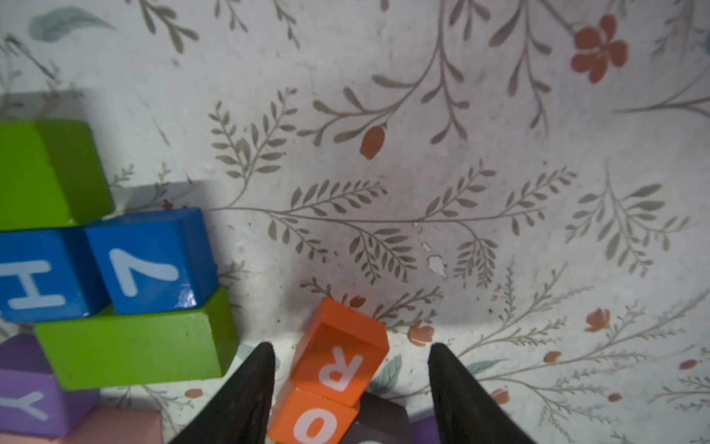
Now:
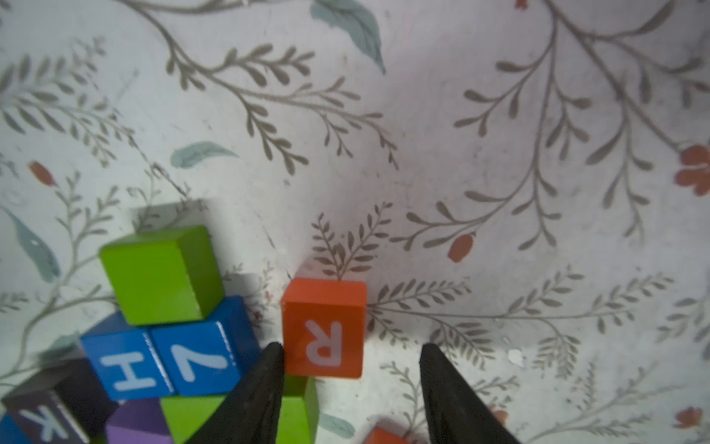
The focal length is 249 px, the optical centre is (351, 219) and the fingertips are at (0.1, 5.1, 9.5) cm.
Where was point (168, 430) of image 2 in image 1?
[49, 366]
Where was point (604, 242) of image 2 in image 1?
[512, 134]
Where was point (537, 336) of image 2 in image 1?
[456, 241]
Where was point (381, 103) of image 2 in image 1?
out of view
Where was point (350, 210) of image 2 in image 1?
[250, 97]
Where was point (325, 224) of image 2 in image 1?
[224, 115]
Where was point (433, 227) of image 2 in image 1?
[343, 118]
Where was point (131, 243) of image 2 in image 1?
out of view
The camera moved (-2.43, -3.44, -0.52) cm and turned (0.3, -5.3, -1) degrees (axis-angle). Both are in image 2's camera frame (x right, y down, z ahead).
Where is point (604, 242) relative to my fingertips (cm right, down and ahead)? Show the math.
In image 1: (512, 134)
Lens distortion: small
Without the rotation = (512, 134) rotated by (-0.3, 5.3, 1) degrees = (548, 133)
Shift in y = 133 - 242 = -109 px
Pixels from centre = 133 - 219 = -86 px
Depth = (focal length × move down - pixels from centre × move ahead) / shift = (249 × (-3.44) - (-86) × (-0.52)) / (-109) = (-856.56 - 44.72) / (-109) = -901.28 / (-109) = 8.3 cm
Right of the camera = (x - centre x) × depth / focal length = (604 - 351) × 8.3 / 249 = 8.4 cm
Down from the camera = (y - centre y) × depth / focal length = (242 - 219) × 8.3 / 249 = 0.8 cm
Offset = (right, down, depth) - fingertips = (8.4, 0.8, 8.3) - (0.1, 5.1, 9.5) = (8.3, -4.3, -1.2) cm
Is that point where the fingertips would close? no
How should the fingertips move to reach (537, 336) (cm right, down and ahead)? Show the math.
In image 1: (456, 241)
Lens distortion: small
Without the rotation = (456, 241) rotated by (-0.3, 5.3, 1) degrees = (484, 245)
Shift in y = 245 - 336 = -91 px
Pixels from centre = 245 - 219 = 26 px
Depth = (focal length × move down - pixels from centre × move ahead) / shift = (249 × (-3.44) - 26 × (-0.52)) / (-91) = (-856.56 - (-13.52)) / (-91) = -843.04 / (-91) = 9.3 cm
Right of the camera ≈ 6.9 cm
Down from the camera ≈ 4.1 cm
Offset = (right, down, depth) - fingertips = (6.9, 4.1, 9.3) - (0.1, 5.1, 9.5) = (6.8, -1.0, -0.2) cm
Is that point where the fingertips would close? no
